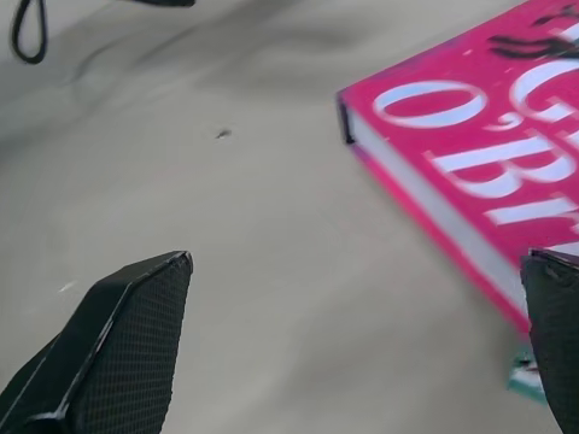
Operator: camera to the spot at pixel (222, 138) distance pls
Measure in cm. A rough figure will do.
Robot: 28
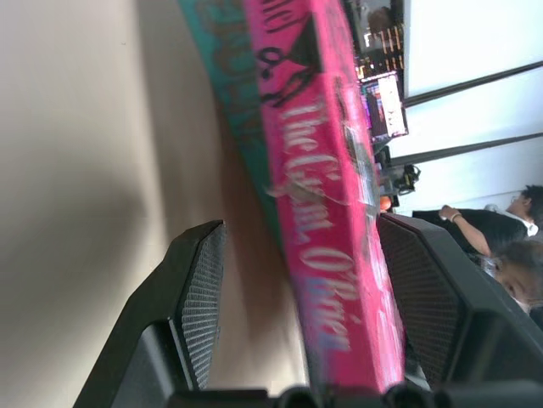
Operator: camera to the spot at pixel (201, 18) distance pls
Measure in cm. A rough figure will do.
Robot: 15
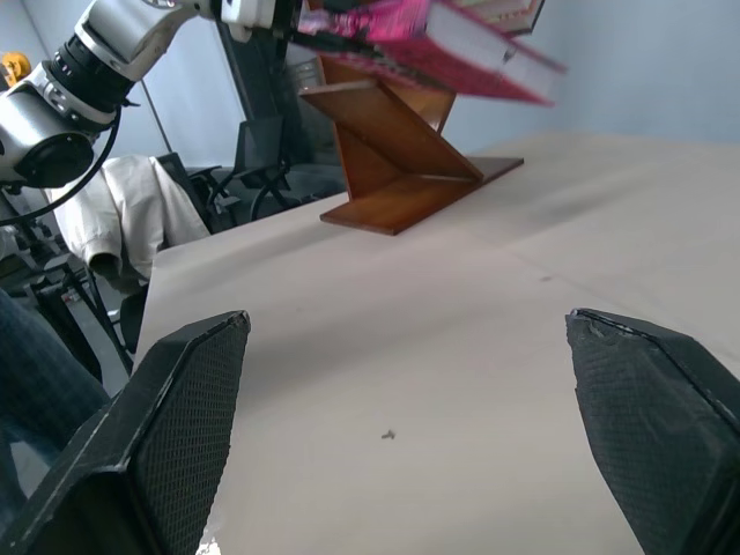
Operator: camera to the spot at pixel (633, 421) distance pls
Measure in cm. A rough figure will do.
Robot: 7
